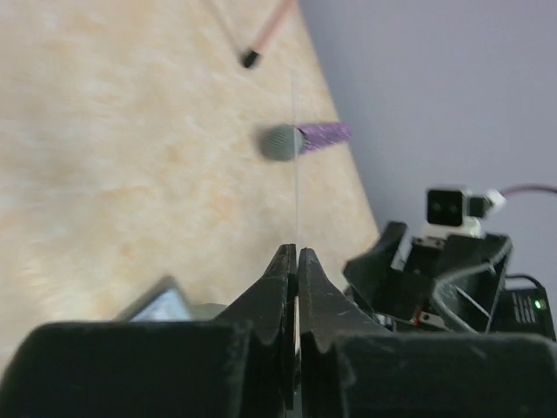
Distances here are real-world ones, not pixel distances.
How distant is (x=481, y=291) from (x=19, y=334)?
0.346 metres

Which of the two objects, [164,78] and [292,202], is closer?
[164,78]

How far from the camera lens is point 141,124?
0.366m

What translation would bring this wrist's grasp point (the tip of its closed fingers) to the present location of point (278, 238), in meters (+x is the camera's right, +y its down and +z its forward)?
(-0.007, 0.019, 0.344)

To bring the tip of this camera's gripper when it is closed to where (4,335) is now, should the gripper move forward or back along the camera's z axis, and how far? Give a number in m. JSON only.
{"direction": "forward", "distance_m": 0.099}

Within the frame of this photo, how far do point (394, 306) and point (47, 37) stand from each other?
1.234 feet

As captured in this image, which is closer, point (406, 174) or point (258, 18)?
point (258, 18)

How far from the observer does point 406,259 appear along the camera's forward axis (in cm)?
38.8

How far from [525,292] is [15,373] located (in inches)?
17.20

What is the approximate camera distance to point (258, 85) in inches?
20.94

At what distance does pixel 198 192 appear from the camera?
1.327ft

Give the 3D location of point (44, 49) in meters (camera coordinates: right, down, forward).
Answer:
(-0.188, -0.128, 0.308)

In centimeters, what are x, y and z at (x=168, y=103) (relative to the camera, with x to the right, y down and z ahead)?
(-11.5, -11.0, 39.8)

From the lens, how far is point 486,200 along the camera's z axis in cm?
37.7

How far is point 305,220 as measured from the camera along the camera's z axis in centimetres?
55.5

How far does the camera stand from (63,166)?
301 millimetres

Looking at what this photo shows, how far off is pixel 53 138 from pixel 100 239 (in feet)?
0.285

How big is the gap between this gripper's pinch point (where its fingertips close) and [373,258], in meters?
0.213

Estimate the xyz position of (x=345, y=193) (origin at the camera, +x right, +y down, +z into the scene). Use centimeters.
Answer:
(12.1, -2.7, 67.7)

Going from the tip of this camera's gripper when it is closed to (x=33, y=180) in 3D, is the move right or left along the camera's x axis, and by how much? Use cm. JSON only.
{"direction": "left", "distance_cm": 18.6}

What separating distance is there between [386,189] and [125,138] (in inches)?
22.49

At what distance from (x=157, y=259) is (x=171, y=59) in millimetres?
218

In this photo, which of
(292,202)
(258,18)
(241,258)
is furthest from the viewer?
(258,18)

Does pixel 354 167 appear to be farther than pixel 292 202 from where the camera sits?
Yes

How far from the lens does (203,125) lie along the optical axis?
43.1 centimetres

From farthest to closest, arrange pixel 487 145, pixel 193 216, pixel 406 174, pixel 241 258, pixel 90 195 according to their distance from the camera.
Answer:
pixel 406 174 → pixel 487 145 → pixel 241 258 → pixel 193 216 → pixel 90 195

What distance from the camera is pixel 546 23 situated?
0.558m
